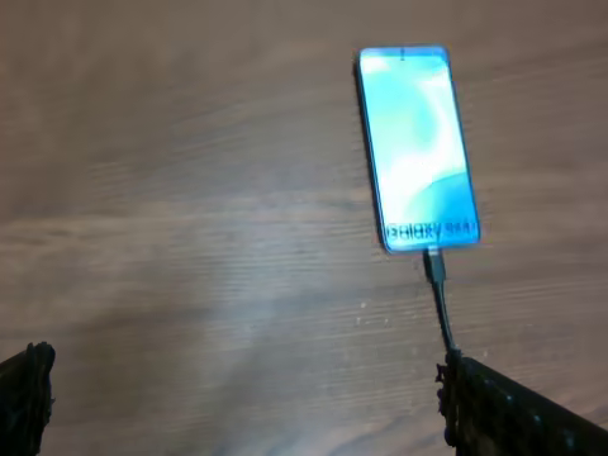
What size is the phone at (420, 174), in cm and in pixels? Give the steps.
Real size ≈ 15.6 cm
Opposite edges: (401, 47), (432, 247)
Size in pixels = √((432 − 401)² + (247 − 47)²) = 202 px
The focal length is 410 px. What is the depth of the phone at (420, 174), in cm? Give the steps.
Depth = focal length × real size / size in pixels = 410 × 15.6 / 202 = 31.7 cm
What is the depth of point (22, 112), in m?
0.287
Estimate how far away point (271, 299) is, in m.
0.281
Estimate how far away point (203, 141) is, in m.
0.296
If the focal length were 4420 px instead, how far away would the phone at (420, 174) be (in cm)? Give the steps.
Depth = focal length × real size / size in pixels = 4420 × 15.6 / 202 = 341.3 cm
